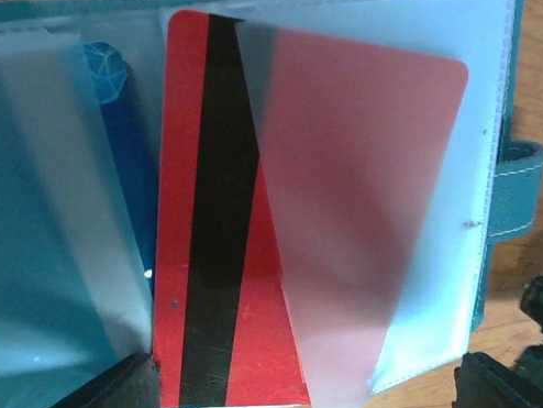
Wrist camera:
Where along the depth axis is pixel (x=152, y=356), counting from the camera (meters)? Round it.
0.09
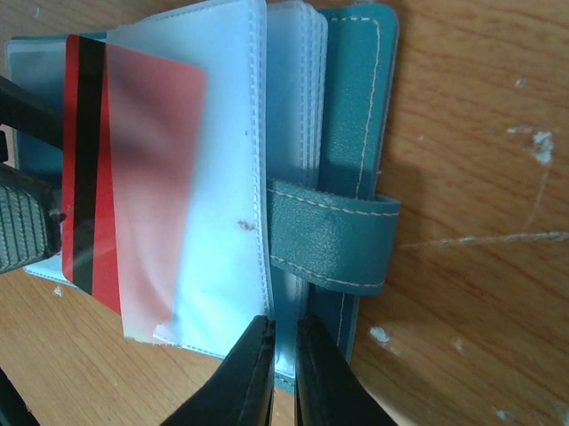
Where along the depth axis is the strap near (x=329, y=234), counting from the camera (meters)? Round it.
0.08
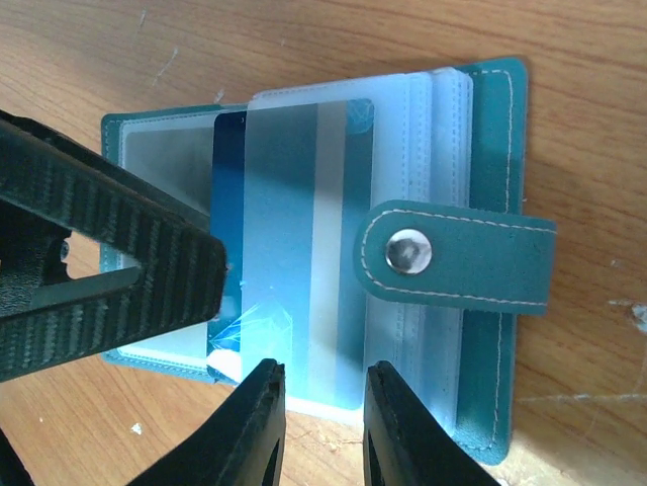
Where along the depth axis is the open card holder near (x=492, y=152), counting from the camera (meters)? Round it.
0.10
